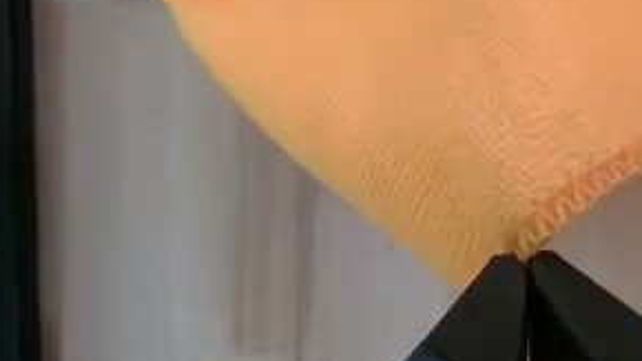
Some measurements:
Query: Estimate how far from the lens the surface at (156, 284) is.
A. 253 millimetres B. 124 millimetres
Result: A
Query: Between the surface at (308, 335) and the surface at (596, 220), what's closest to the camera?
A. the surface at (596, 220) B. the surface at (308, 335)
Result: A
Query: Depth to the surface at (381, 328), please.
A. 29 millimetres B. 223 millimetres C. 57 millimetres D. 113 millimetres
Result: B
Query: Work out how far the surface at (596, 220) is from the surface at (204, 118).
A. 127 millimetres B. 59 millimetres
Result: A
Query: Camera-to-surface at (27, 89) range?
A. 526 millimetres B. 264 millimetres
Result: B
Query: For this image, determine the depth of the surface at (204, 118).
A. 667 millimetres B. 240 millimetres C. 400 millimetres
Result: B
